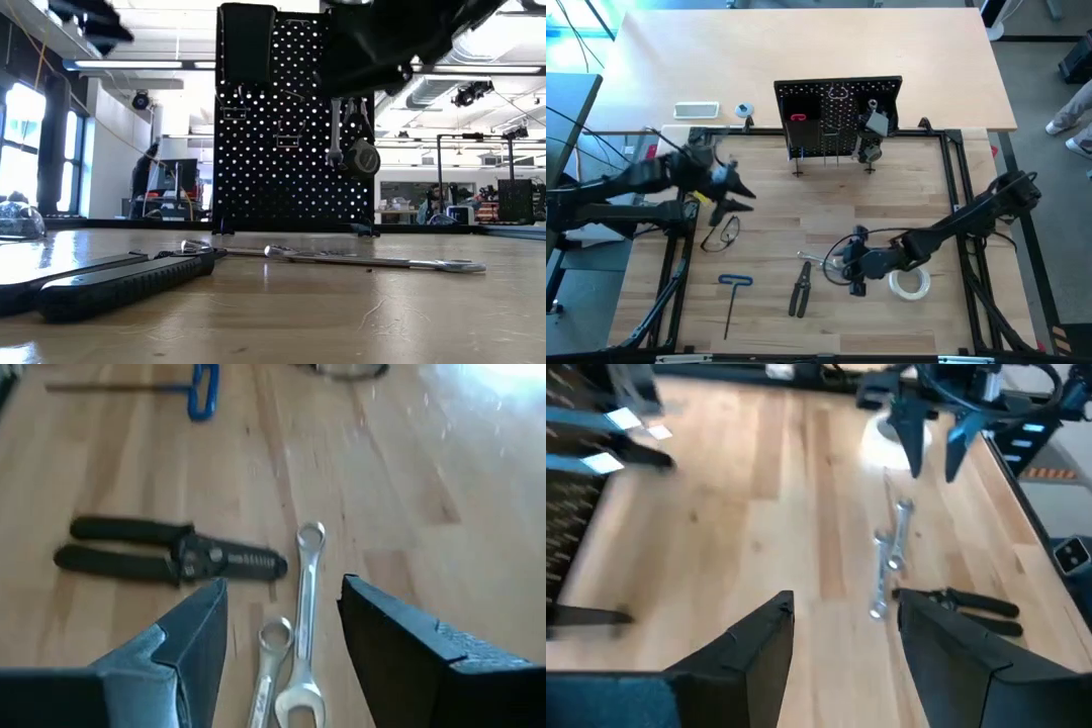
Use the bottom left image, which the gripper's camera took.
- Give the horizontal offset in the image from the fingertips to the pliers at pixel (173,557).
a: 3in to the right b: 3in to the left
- b
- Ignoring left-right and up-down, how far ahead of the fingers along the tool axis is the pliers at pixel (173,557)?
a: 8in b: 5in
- b
